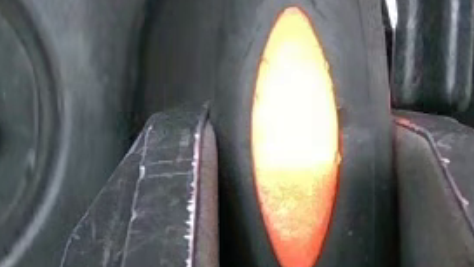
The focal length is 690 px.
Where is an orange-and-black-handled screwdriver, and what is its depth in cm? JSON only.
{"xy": [300, 98], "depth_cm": 8.0}
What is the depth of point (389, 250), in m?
0.08
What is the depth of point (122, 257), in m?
0.06
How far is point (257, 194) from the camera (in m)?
0.08
